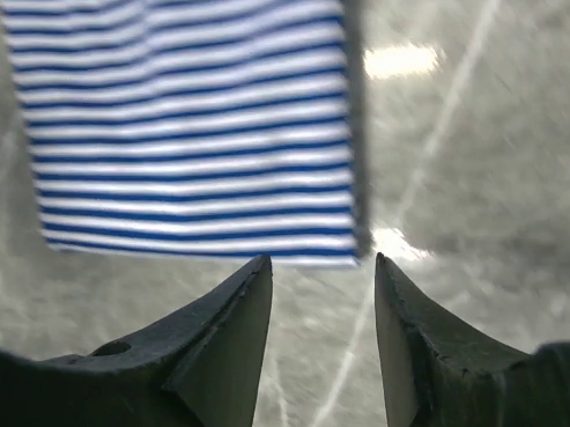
The fingertips would draw level with the fabric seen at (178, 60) after a forward move of 11 cm.
Relative to the jaws, the side-to-side position of the fabric is 7 cm left.
